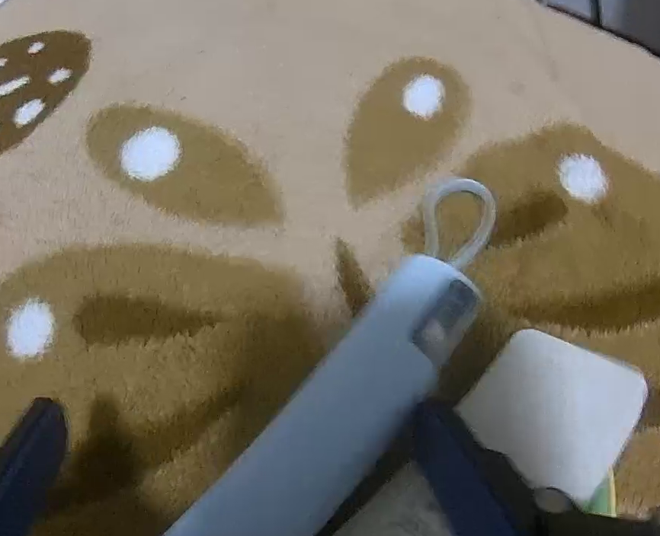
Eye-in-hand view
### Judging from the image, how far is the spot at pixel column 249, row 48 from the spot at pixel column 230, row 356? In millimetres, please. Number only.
156

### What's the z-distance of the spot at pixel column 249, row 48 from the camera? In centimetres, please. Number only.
21.4

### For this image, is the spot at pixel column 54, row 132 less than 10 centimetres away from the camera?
no

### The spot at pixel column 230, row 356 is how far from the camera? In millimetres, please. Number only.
138

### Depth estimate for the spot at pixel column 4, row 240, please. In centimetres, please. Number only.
15.0

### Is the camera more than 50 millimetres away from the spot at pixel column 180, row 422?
yes

